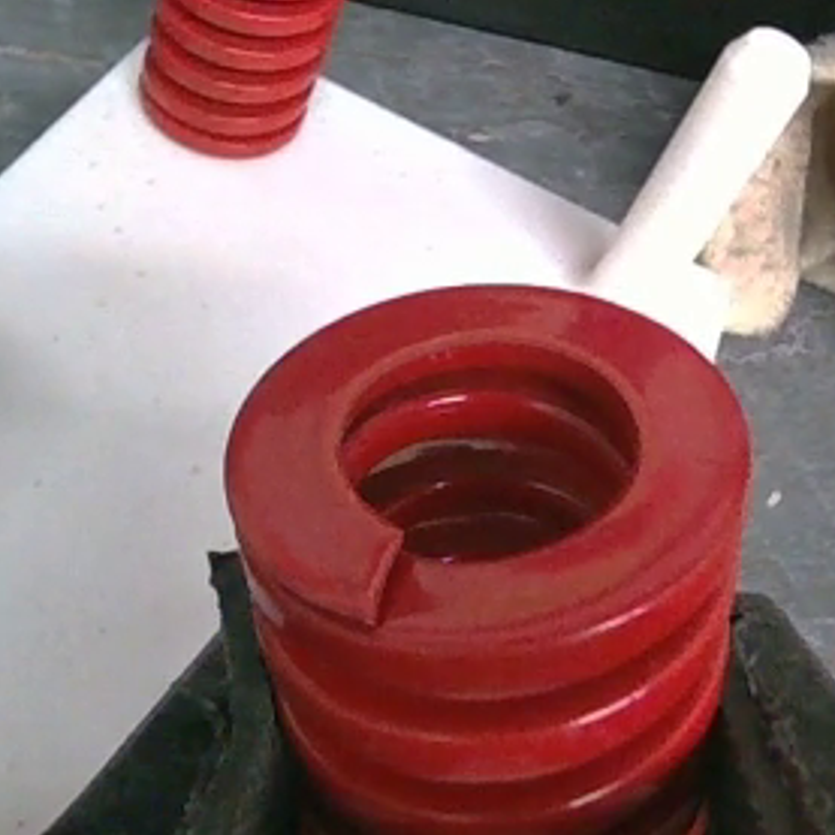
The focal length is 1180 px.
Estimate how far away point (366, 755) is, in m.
0.069
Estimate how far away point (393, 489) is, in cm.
8.5
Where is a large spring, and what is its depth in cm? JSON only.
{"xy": [489, 480], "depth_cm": 8.7}
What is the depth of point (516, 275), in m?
0.212
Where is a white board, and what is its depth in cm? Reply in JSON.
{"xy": [34, 390], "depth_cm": 16.8}
